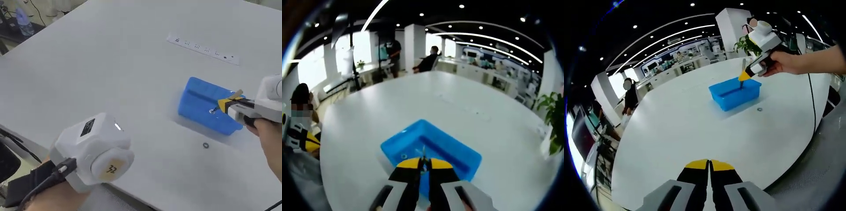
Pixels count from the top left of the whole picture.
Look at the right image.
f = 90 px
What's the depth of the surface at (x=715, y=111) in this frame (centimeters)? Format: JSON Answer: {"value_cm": 32.1}
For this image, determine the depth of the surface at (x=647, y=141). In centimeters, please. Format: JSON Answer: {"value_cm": 29.1}
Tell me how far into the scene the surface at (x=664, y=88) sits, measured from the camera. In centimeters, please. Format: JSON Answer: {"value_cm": 77.9}
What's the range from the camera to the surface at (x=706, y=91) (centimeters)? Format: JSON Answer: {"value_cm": 45.8}
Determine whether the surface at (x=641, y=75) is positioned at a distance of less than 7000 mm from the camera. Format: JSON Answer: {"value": true}
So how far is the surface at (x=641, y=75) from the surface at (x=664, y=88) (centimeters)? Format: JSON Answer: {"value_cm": 531.3}
